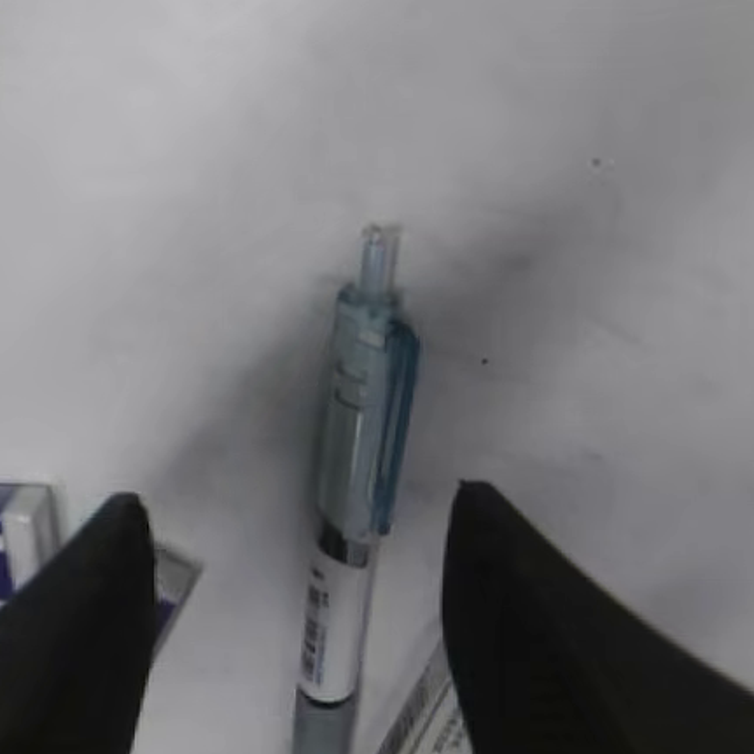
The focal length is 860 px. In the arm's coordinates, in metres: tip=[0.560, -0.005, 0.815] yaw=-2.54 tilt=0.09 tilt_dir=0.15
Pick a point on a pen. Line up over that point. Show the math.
Pen: pixel (350, 445)
Where the gripper would land: (314, 445)
Offset right in the picture ~ 0.007 m
Offset up in the picture ~ 0.001 m
Picture right, in the arm's axes = (cos(yaw), sin(yaw)) = (cos(-2.54), sin(-2.54)) = (-0.824, -0.566)
Picture up, in the arm's axes = (-sin(yaw), cos(yaw)) = (0.566, -0.824)
Move = offset right * picture right + offset up * picture up = 0.007 * (-0.824, -0.566) + 0.001 * (0.566, -0.824) = (-0.005, -0.005) m
New position = tip + move = (0.560, -0.005) + (-0.005, -0.005) = (0.555, -0.010) m
Length of the move = sqrt((-0.005)**2 + (-0.005)**2) = 0.007 m
Already lined up (within 0.02 m)? 0.007 < 0.02, so yes
